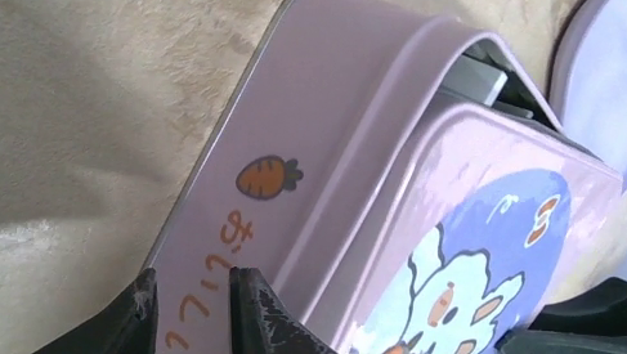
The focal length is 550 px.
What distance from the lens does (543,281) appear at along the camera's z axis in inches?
10.79

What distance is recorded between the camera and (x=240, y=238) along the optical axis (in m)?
0.161

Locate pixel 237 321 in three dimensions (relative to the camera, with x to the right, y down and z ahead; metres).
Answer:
(-0.017, 0.033, 0.124)

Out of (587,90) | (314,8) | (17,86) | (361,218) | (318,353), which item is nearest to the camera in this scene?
(318,353)

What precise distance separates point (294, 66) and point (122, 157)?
2.22 inches

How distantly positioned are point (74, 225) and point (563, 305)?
284mm

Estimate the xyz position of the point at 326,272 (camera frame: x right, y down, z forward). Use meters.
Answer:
(0.003, 0.025, 0.148)

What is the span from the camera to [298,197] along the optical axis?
15.6cm

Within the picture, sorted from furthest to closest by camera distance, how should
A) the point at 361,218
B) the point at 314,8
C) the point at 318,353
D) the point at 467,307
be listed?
the point at 467,307 > the point at 314,8 > the point at 361,218 > the point at 318,353

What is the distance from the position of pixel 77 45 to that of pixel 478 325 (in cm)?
19.8

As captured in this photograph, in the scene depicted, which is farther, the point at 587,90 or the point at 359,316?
the point at 587,90

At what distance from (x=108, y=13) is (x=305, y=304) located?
0.090m

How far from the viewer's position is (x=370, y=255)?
150mm

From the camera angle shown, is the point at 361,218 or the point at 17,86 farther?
the point at 361,218

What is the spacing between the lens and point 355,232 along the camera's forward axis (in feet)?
0.486

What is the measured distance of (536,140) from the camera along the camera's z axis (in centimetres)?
19.2

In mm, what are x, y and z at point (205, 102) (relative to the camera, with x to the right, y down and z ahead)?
(-33, -22, 163)

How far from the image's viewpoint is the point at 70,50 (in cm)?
12.5

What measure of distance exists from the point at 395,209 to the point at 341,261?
20 mm

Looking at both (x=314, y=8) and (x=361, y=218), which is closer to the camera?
(x=361, y=218)

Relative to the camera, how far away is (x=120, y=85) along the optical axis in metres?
0.139

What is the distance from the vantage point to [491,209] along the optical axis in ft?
0.641

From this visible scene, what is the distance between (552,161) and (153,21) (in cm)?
15.0
